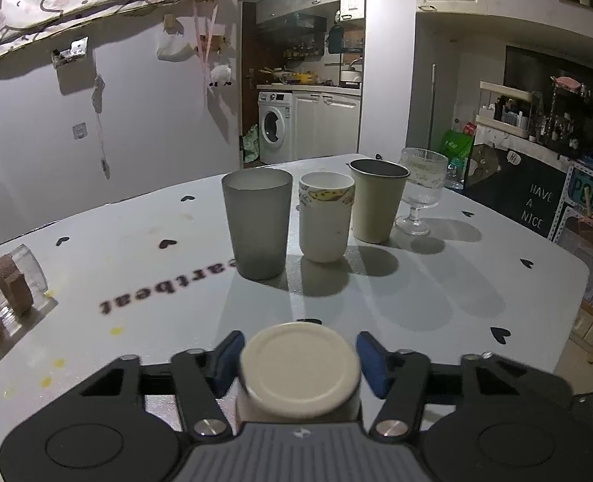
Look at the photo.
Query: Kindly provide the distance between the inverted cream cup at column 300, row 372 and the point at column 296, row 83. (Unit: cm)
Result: 308.6
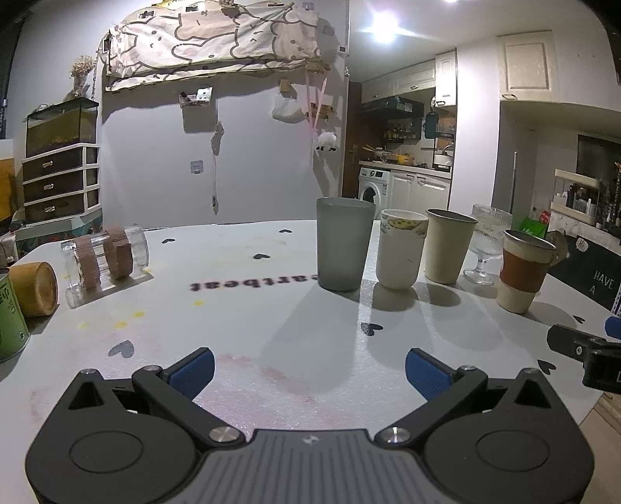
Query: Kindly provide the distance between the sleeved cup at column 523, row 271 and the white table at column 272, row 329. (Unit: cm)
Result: 32.3
